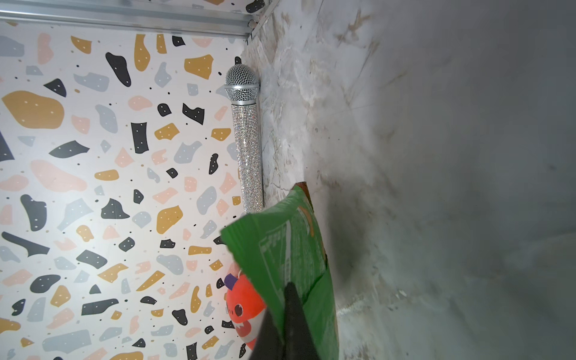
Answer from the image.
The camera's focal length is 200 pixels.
Work out how far pixel (114, 100) is from the camera's viewpoint.
=> The depth is 0.349 m.
How far from the camera would you say pixel (221, 271) is?
=> 0.496 m, roughly.
Using depth, how far is pixel (505, 259) from pixel (114, 100)?
=> I'd say 0.492 m.
Compute the depth of pixel (259, 68) in camera coordinates.
=> About 0.298 m from the camera.
Tell me how far into the scene pixel (505, 259) sits, measured from the camera.
=> The depth is 0.078 m.
